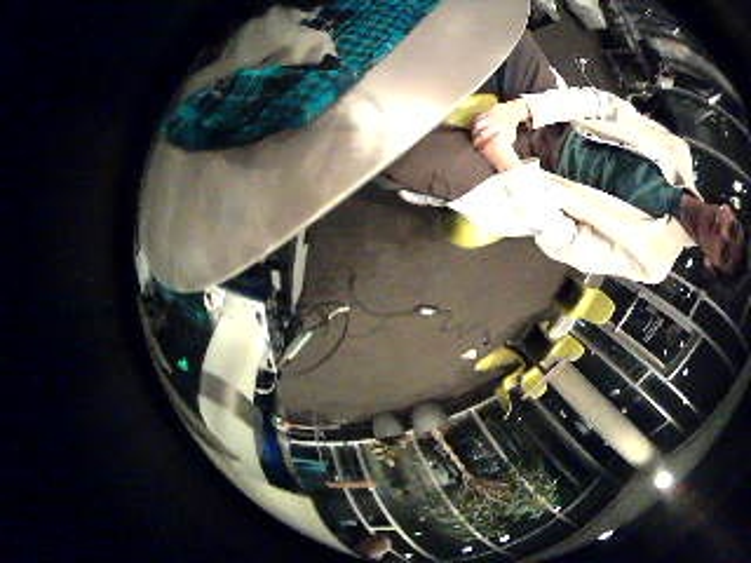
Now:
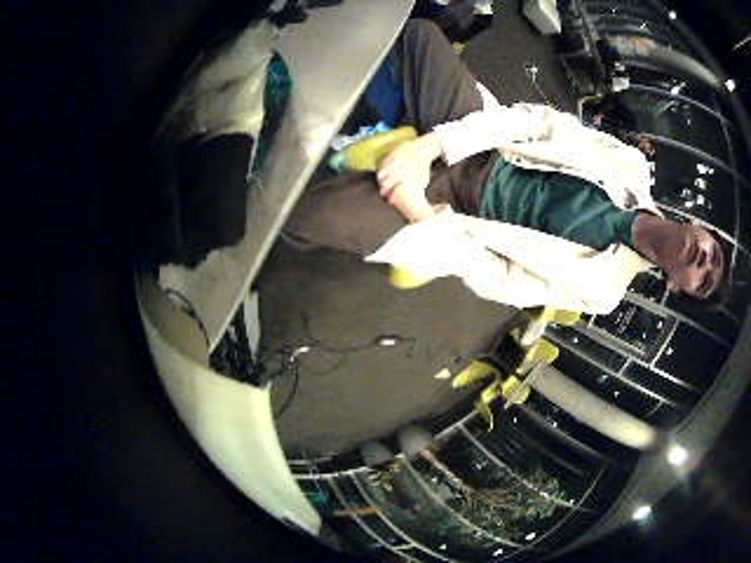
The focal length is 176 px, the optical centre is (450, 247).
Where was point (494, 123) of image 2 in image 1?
[568, 100]
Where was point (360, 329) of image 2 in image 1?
[402, 295]
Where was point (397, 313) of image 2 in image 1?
[441, 284]
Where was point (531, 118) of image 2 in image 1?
[599, 101]
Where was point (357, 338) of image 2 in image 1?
[398, 305]
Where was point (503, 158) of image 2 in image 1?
[576, 130]
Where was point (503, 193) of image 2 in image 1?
[577, 159]
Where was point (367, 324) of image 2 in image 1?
[410, 292]
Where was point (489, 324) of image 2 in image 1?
[522, 312]
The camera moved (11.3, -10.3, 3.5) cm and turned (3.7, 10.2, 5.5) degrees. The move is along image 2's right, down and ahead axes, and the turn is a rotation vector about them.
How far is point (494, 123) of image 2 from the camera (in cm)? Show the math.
Same point in image 1: (568, 100)
Lens distortion: too large to triangulate
Estimated depth: about 33.4 cm
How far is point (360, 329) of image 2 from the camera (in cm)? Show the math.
Same point in image 1: (402, 295)
Lens distortion: too large to triangulate
Estimated depth: about 100.2 cm
